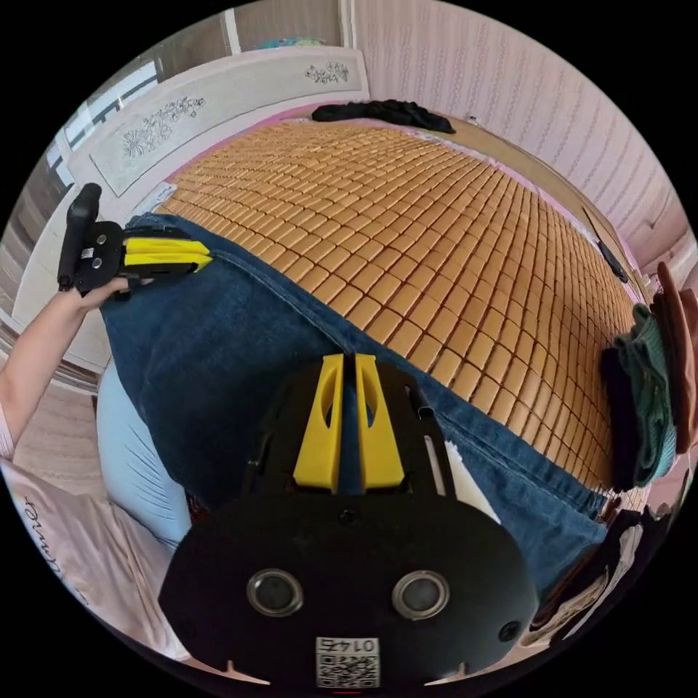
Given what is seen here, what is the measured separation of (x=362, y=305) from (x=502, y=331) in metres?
0.177

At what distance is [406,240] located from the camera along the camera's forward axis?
10.12 inches

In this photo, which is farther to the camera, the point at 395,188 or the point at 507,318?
the point at 395,188

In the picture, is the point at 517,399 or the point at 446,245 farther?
the point at 446,245

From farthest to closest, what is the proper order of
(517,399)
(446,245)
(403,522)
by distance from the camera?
1. (446,245)
2. (517,399)
3. (403,522)

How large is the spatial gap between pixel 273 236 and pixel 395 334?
0.229m

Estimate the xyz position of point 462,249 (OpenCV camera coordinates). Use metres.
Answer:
(0.165, -0.165, 0.255)

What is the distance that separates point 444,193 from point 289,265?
0.343 m

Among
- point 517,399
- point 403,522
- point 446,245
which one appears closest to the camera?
point 403,522

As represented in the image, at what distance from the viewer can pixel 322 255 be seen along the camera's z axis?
0.246m

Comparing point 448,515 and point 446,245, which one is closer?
point 448,515

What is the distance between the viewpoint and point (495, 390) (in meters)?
0.191

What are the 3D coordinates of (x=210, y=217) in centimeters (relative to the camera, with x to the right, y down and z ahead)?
(-28.2, -28.2, 28.9)

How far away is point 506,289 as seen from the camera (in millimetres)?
234

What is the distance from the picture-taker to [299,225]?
265 mm

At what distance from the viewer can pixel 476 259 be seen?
0.818ft

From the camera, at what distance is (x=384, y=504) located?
47 mm

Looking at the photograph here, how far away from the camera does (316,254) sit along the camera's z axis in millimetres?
246

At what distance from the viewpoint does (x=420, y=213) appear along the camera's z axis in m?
0.279

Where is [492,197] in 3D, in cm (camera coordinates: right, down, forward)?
(32.2, -36.8, 31.1)

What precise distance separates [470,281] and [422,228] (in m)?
0.113

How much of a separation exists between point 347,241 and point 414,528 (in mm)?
297

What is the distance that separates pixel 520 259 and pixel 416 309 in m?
0.248
